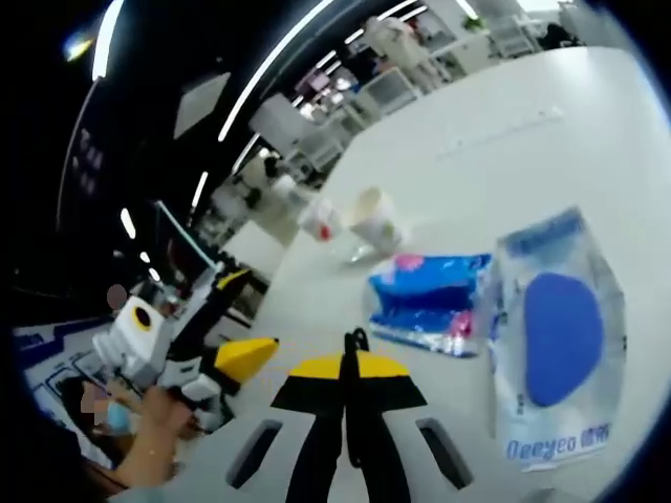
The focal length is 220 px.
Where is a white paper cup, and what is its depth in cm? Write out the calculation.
Location: (371, 219)
Edge pixels: (366, 240), (392, 203)
Apparent size = √((392 - 366)² + (240 - 203)²) = 45 px
True size ≈ 5.9 cm
Depth = focal length × true size / apparent size = 220 × 5.9 / 45 = 28.8 cm
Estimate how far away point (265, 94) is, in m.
4.104
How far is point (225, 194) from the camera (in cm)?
499.6
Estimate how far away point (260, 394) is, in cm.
32.9
